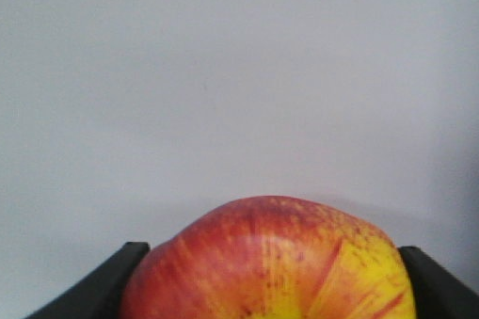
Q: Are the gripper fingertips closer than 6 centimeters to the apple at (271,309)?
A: yes
